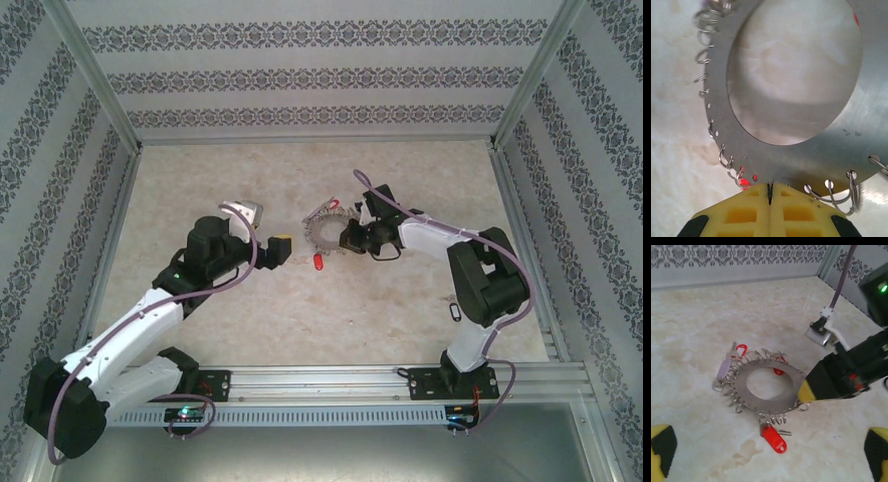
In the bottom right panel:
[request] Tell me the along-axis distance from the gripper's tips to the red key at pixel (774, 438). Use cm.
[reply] 15.1
